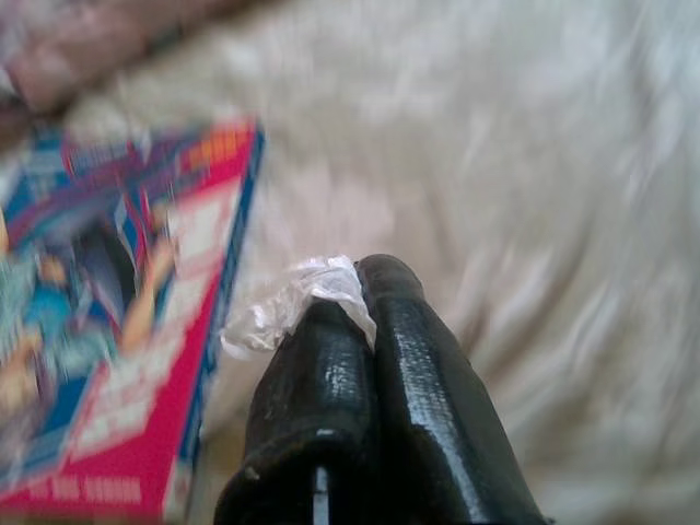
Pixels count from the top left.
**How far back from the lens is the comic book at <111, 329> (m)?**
About 0.205 meters from the camera.

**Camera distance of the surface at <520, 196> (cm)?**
The surface at <520, 196> sits about 20.7 centimeters away.

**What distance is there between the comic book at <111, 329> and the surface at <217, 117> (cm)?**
About 15.0 centimeters apart.

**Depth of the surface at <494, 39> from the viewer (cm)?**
Approximately 27.1 centimeters.

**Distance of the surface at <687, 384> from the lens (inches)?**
Approximately 6.0 inches.

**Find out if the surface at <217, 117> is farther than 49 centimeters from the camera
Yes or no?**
No

